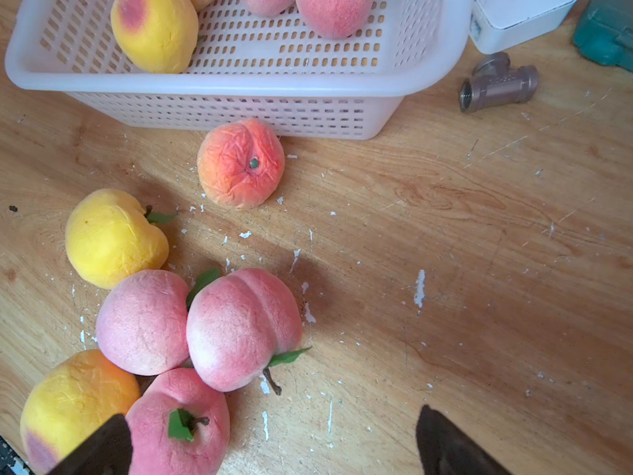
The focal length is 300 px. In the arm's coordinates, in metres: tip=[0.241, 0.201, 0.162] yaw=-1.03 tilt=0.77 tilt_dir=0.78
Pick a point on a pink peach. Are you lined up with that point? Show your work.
Pink peach: pixel (244, 321)
Spot straight below the gripper: (318, 383)
Gap right in the image ~ -0.037 m
Gap up in the image ~ 0.039 m
Image right, in the arm's axes = (cos(yaw), sin(yaw)) = (cos(-1.03), sin(-1.03)) = (0.515, -0.857)
Image up, in the arm's axes = (-sin(yaw), cos(yaw)) = (0.857, 0.515)
Move = gap right * image right + gap up * image up = -0.037 * (0.515, -0.857) + 0.039 * (0.857, 0.515) = (0.014, 0.052) m
Goal = tip + move = (0.241, 0.201) + (0.014, 0.052) = (0.255, 0.253) m
Distance to move = sqrt(0.014**2 + 0.052**2) = 0.054 m
Lined up (within 0.02 m)? 0.054 >= 0.02, so no
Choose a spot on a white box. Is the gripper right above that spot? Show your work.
White box: pixel (506, 23)
Spot straight below the gripper: (318, 383)
Gap right in the image ~ 0.166 m
Gap up in the image ~ 0.269 m
Image right, in the arm's axes = (cos(yaw), sin(yaw)) = (cos(-1.03), sin(-1.03)) = (0.515, -0.857)
Image up, in the arm's axes = (-sin(yaw), cos(yaw)) = (0.857, 0.515)
Move = gap right * image right + gap up * image up = 0.166 * (0.515, -0.857) + 0.269 * (0.857, 0.515) = (0.316, -0.004) m
Goal = tip + move = (0.241, 0.201) + (0.316, -0.004) = (0.557, 0.197) m
Distance to move = sqrt(0.316**2 + (-0.004)**2) = 0.316 m
Lined up (within 0.02 m)? 0.316 >= 0.02, so no
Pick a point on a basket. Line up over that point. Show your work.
Basket: pixel (320, 87)
Spot straight below the gripper: (318, 383)
Gap right in the image ~ 0.016 m
Gap up in the image ~ 0.158 m
Image right, in the arm's axes = (cos(yaw), sin(yaw)) = (cos(-1.03), sin(-1.03)) = (0.515, -0.857)
Image up, in the arm's axes = (-sin(yaw), cos(yaw)) = (0.857, 0.515)
Move = gap right * image right + gap up * image up = 0.016 * (0.515, -0.857) + 0.158 * (0.857, 0.515) = (0.144, 0.068) m
Goal = tip + move = (0.241, 0.201) + (0.144, 0.068) = (0.385, 0.269) m
Distance to move = sqrt(0.144**2 + 0.068**2) = 0.159 m
Lined up before moving (within 0.02 m)? 0.159 >= 0.02, so no
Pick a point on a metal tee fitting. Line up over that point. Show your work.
Metal tee fitting: pixel (497, 85)
Spot straight below the gripper: (318, 383)
Gap right in the image ~ 0.150 m
Gap up in the image ~ 0.213 m
Image right, in the arm's axes = (cos(yaw), sin(yaw)) = (cos(-1.03), sin(-1.03)) = (0.515, -0.857)
Image up, in the arm's axes = (-sin(yaw), cos(yaw)) = (0.857, 0.515)
Move = gap right * image right + gap up * image up = 0.150 * (0.515, -0.857) + 0.213 * (0.857, 0.515) = (0.260, -0.019) m
Goal = tip + move = (0.241, 0.201) + (0.260, -0.019) = (0.501, 0.182) m
Distance to move = sqrt(0.260**2 + (-0.019)**2) = 0.261 m
Lined up before moving (within 0.02 m)? 0.261 >= 0.02, so no
